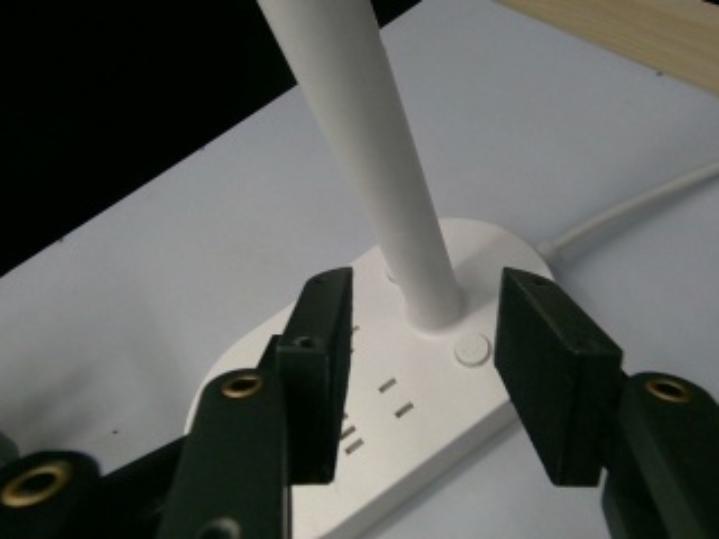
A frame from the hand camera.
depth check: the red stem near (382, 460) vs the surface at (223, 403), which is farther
Not found
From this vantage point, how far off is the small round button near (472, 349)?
Approx. 197 millimetres
